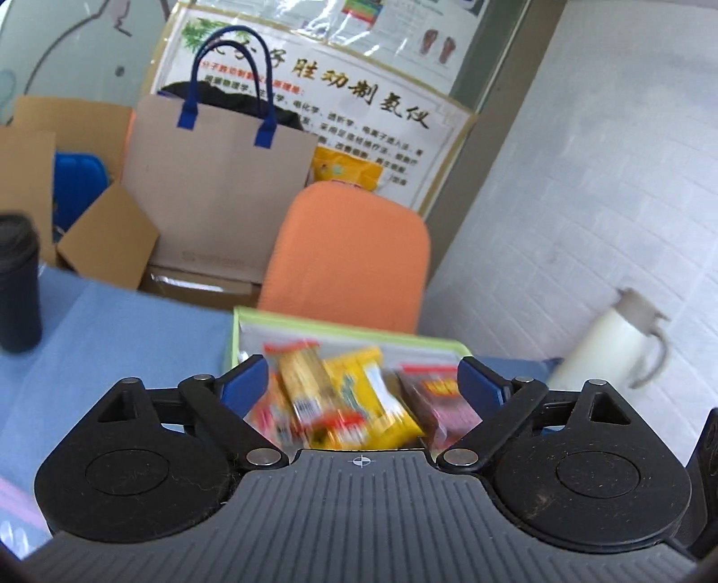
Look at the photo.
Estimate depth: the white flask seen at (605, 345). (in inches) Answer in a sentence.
The range from the camera to the white flask seen at (605, 345) is 18.6 in.
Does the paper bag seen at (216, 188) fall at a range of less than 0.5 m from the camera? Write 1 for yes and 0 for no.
0
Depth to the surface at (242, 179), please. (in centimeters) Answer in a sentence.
Looking through the camera, the surface at (242, 179) is about 67.7 cm away.
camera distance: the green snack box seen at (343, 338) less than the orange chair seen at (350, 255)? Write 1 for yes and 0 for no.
1
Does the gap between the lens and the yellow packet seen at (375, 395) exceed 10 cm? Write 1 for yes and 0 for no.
1
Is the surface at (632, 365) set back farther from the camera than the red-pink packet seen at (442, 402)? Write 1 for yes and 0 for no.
1
